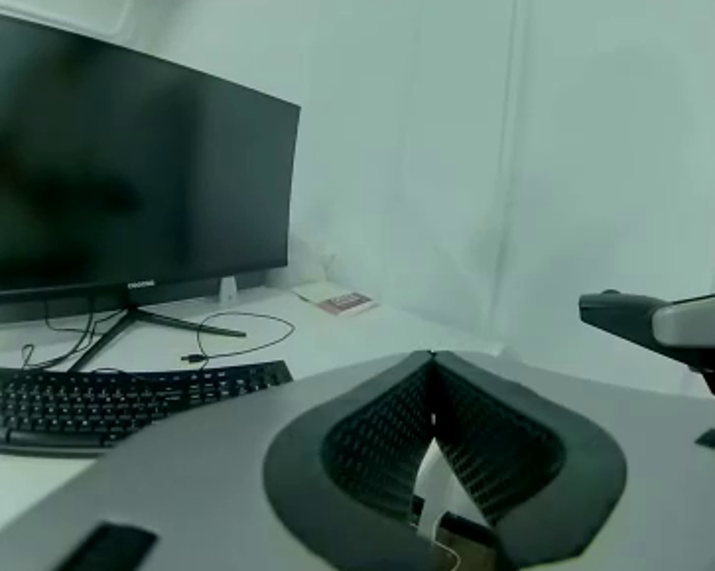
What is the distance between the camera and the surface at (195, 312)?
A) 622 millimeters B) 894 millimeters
A

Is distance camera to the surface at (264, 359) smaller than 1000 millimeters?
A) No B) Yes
B

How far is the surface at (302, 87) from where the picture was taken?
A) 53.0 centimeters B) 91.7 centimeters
B

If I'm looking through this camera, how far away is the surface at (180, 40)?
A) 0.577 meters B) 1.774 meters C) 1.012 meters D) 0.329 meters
B

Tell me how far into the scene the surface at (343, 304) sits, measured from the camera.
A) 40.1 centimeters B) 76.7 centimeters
B

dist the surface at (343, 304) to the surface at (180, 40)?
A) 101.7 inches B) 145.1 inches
A

